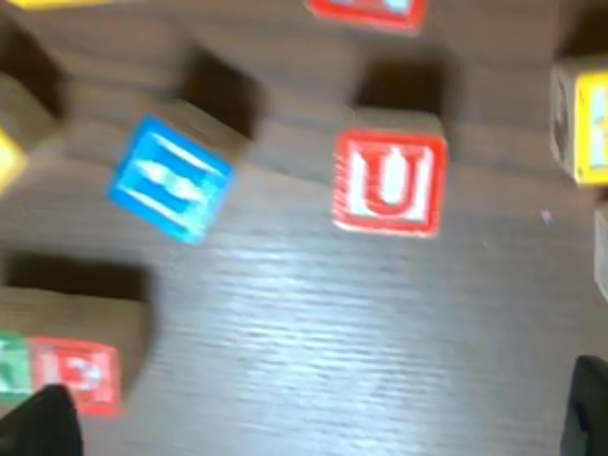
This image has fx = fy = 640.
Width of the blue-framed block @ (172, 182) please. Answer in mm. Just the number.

32

